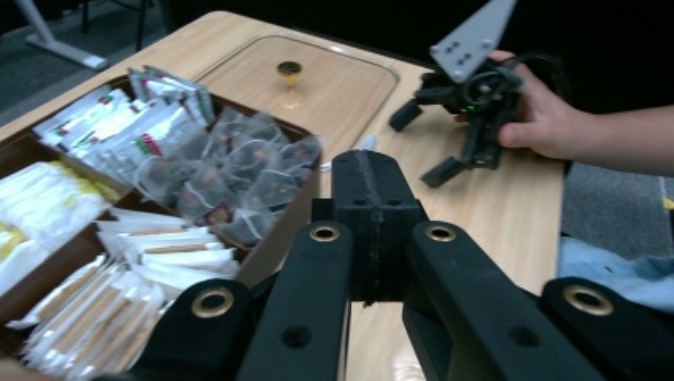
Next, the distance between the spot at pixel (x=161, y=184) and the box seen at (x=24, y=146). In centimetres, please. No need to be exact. roughly 15 cm
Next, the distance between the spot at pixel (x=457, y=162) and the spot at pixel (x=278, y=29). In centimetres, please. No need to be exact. roughly 40 cm
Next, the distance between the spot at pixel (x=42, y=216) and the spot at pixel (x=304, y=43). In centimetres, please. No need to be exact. roughly 42 cm
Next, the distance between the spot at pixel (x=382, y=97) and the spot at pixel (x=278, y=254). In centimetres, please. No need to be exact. roughly 28 cm
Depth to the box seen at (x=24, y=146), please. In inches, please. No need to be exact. roughly 12 in
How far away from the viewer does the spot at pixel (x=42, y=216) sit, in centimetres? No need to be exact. roughly 28 cm
